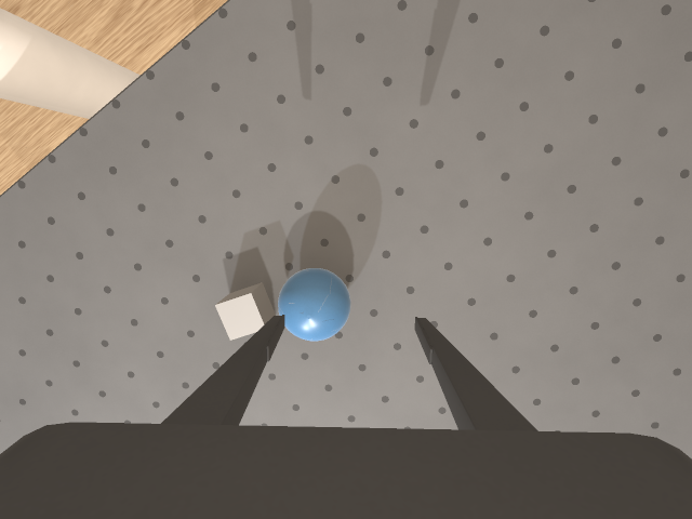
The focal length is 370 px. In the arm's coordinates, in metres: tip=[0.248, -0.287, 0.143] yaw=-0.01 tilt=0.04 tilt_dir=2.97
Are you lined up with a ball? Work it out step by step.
Ball: pixel (314, 304)
Where the gripper would land: (356, 270)
Gap right in the picture ~ -0.021 m
Gap up in the picture ~ -0.009 m
Picture right, in the arm's axes = (cos(yaw), sin(yaw)) = (cos(-0.01), sin(-0.01)) = (1.000, -0.010)
Picture up, in the arm's axes = (-sin(yaw), cos(yaw)) = (0.010, 1.000)
Move = gap right * picture right + gap up * picture up = -0.021 * (1.000, -0.010) + (-0.009) * (0.010, 1.000) = (-0.021, -0.009) m
New position = tip + move = (0.248, -0.287) + (-0.021, -0.009) = (0.227, -0.296) m
Length of the move = sqrt((-0.021)**2 + (-0.009)**2) = 0.023 m
Lined up (within 0.02 m)? 0.023 >= 0.02, so no
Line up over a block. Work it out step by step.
Block: pixel (244, 310)
Where the gripper would land: (356, 270)
Gap right in the picture ~ -0.065 m
Gap up in the picture ~ -0.021 m
Picture right, in the arm's axes = (cos(yaw), sin(yaw)) = (cos(-0.01), sin(-0.01)) = (1.000, -0.010)
Picture up, in the arm's axes = (-sin(yaw), cos(yaw)) = (0.010, 1.000)
Move = gap right * picture right + gap up * picture up = -0.065 * (1.000, -0.010) + (-0.021) * (0.010, 1.000) = (-0.065, -0.020) m
New position = tip + move = (0.248, -0.287) + (-0.065, -0.020) = (0.183, -0.307) m
Length of the move = sqrt((-0.065)**2 + (-0.020)**2) = 0.068 m
Lined up before moving (within 0.02 m)? 0.068 >= 0.02, so no
